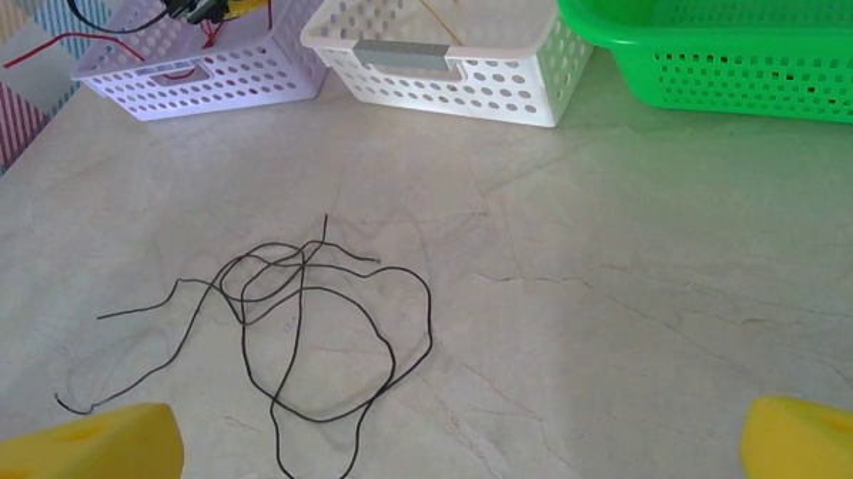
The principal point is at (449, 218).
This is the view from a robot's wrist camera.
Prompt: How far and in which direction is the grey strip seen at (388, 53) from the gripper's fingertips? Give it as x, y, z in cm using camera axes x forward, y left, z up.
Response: (29.5, 4.4, 15.0)

